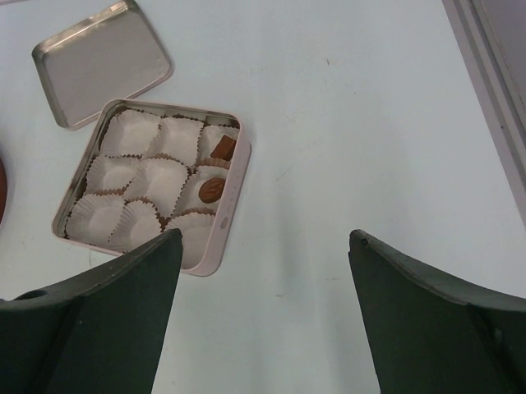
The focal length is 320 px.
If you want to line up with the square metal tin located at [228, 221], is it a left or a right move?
left

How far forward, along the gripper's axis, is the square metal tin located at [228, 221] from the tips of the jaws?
12.7 centimetres

